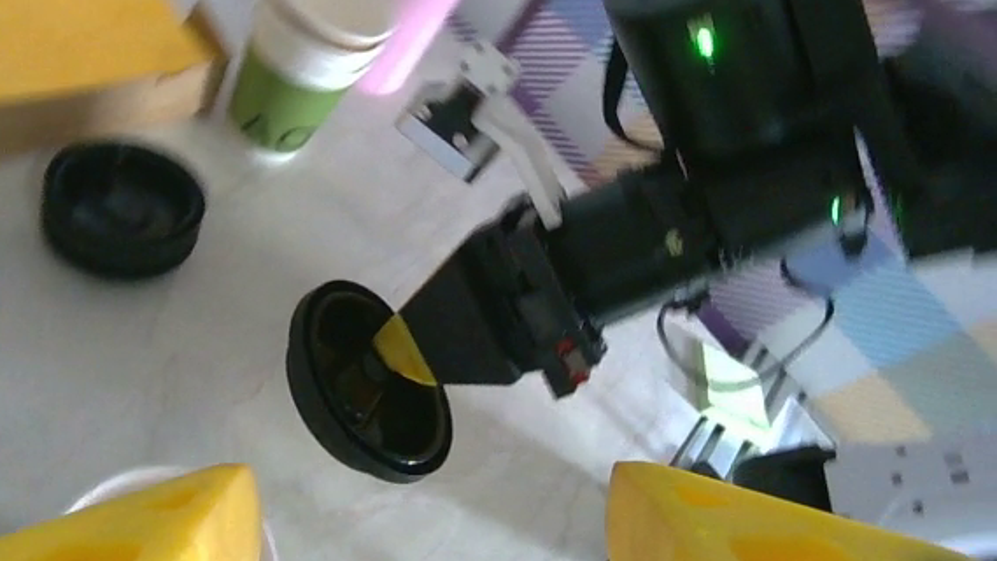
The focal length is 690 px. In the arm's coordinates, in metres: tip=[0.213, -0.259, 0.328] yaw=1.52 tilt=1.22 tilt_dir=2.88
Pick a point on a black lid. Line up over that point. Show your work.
Black lid: pixel (384, 423)
Where the gripper would land: below the image
Gap right in the image ≈ 0.073 m
Gap up in the image ≈ 0.099 m
Image right, in the arm's axes = (cos(yaw), sin(yaw)) = (cos(1.52), sin(1.52)) = (0.051, 0.999)
Image up, in the arm's axes = (-sin(yaw), cos(yaw)) = (-0.999, 0.051)
Move = gap right · image right + gap up · image up = 0.073 · (0.051, 0.999) + 0.099 · (-0.999, 0.051) = (-0.095, 0.078) m
Target = tip + move = (0.213, -0.259) + (-0.095, 0.078) = (0.118, -0.181) m
Length of the move = √((-0.095)² + 0.078²) = 0.123 m
Lined up before the move (within 0.02 m)? 0.123 ≥ 0.02, so no
